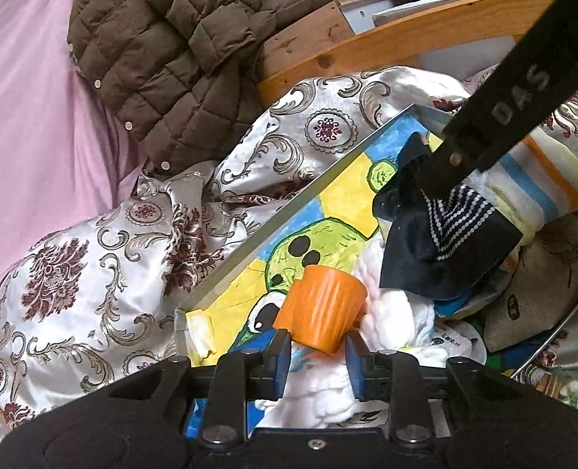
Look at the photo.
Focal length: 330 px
1. Estimate depth: the striped folded cloth at <547, 176>. I need it in cm. A rough figure will do. Leave out the unit.
16
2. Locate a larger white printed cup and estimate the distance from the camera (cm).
Larger white printed cup not found
3. Where in the image can you see the shallow box?
<295, 202>
